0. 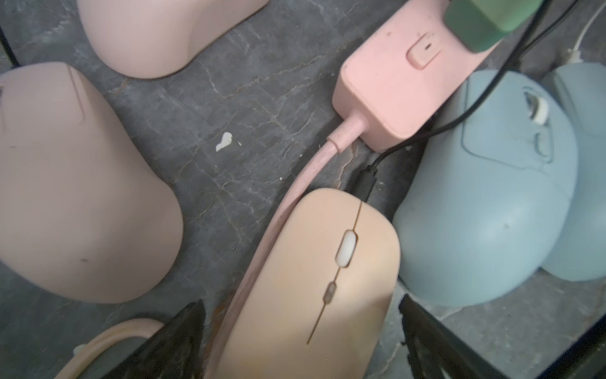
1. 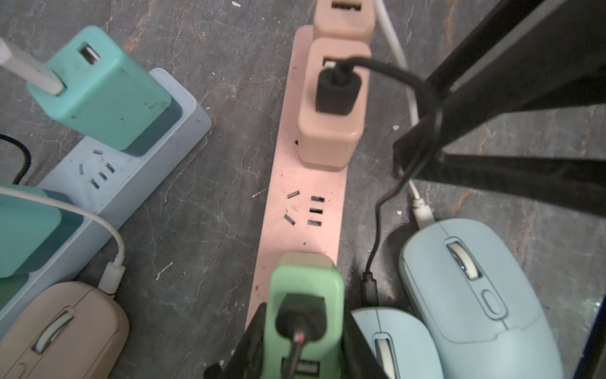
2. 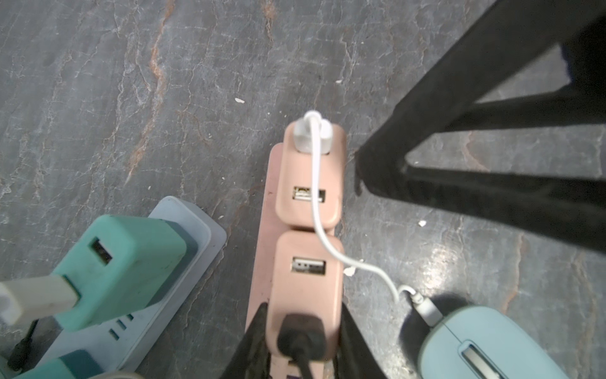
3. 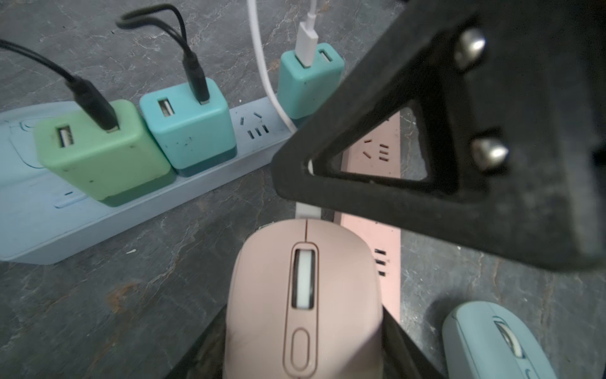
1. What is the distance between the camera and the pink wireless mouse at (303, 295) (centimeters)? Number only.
7.5
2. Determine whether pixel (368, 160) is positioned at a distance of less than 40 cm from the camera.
yep
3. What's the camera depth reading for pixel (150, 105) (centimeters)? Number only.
10.8
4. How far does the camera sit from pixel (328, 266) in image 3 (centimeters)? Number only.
7.8
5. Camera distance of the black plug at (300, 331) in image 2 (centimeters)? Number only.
6.2
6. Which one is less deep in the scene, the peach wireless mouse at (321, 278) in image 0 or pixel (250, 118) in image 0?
peach wireless mouse at (321, 278) in image 0
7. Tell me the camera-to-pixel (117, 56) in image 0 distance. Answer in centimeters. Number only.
10.3
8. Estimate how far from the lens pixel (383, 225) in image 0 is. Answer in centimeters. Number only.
10.2
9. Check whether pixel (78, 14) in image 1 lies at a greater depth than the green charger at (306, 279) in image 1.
yep
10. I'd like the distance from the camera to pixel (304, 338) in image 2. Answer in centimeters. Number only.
6.1
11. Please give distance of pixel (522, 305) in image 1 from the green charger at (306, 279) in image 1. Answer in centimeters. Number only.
11.2
